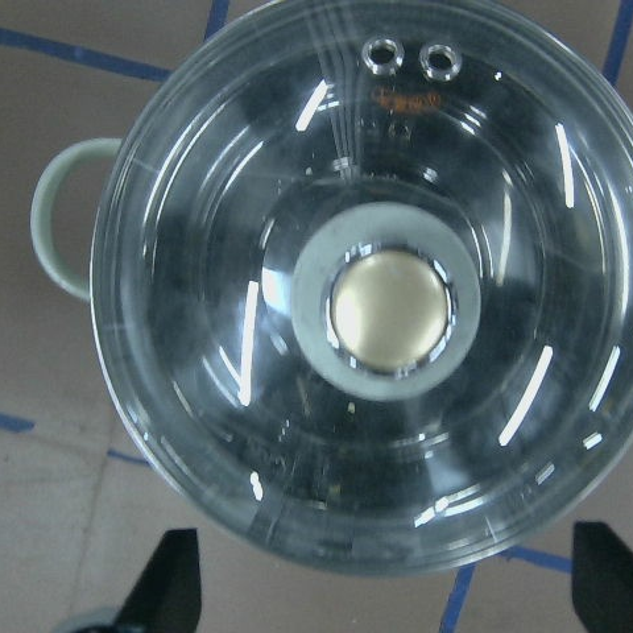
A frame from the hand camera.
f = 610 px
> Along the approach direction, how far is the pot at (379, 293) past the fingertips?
It's 1.7in.
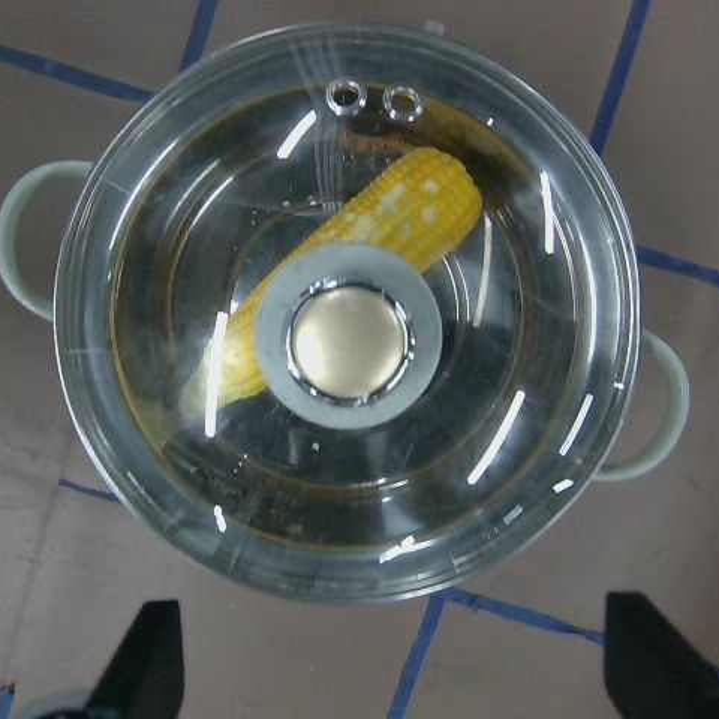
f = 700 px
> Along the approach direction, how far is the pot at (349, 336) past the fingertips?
It's 3.0in.
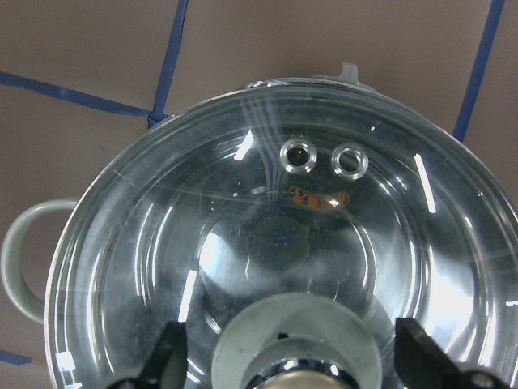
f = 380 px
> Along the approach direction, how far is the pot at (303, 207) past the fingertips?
It's 4.6in.
